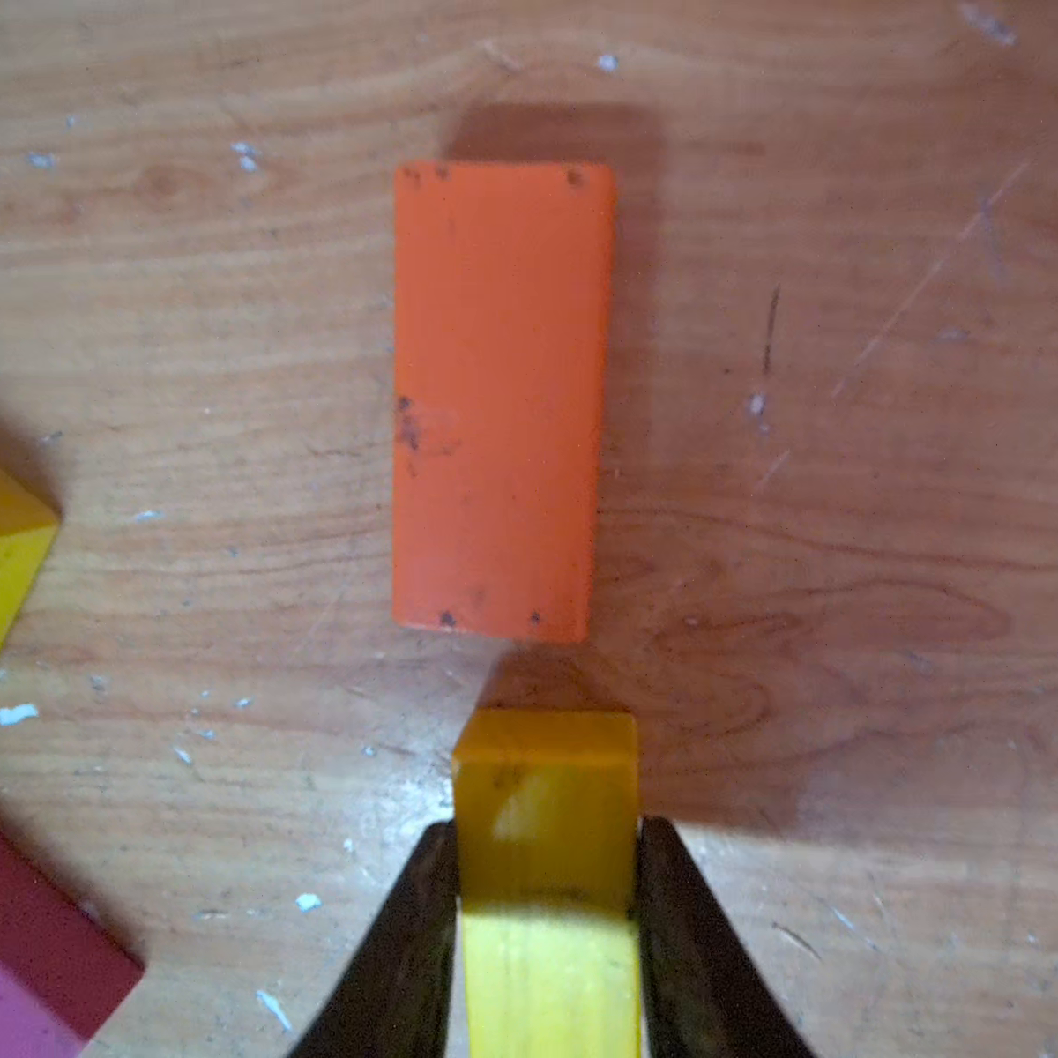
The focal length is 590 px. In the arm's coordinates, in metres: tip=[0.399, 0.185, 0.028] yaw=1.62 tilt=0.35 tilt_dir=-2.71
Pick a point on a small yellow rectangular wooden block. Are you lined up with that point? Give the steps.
Small yellow rectangular wooden block: at (545, 778)
Spot straight below the gripper: (554, 853)
Error right in the picture ≈ -0.001 m
Error up in the picture ≈ 0.016 m
Picture right, in the arm's axes = (cos(yaw), sin(yaw)) = (cos(1.62), sin(1.62)) = (-0.049, 0.999)
Picture up, in the arm's axes = (-sin(yaw), cos(yaw)) = (-0.999, -0.049)
Move = error right * picture right + error up * picture up = -0.001 * (-0.049, 0.999) + 0.016 * (-0.999, -0.049) = (-0.016, -0.002) m
Target = tip + move = (0.399, 0.185) + (-0.016, -0.002) = (0.383, 0.183) m
Distance to move = sqrt((-0.016)^2 + (-0.002)^2) = 0.016 m
Lined up (within 0.02 m)? 0.016 < 0.02, so yes
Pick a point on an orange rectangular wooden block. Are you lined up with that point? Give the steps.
Orange rectangular wooden block: at (501, 393)
Spot straight below the gripper: (554, 853)
Error right in the picture ≈ -0.008 m
Error up in the picture ≈ 0.067 m
Picture right, in the arm's axes = (cos(yaw), sin(yaw)) = (cos(1.62), sin(1.62)) = (-0.049, 0.999)
Picture up, in the arm's axes = (-sin(yaw), cos(yaw)) = (-0.999, -0.049)
Move = error right * picture right + error up * picture up = -0.008 * (-0.049, 0.999) + 0.067 * (-0.999, -0.049) = (-0.067, -0.011) m
Target = tip + move = (0.399, 0.185) + (-0.067, -0.011) = (0.332, 0.174) m
Distance to move = sqrt((-0.067)^2 + (-0.011)^2) = 0.068 m
Lined up (within 0.02 m)? 0.068 >= 0.02, so no
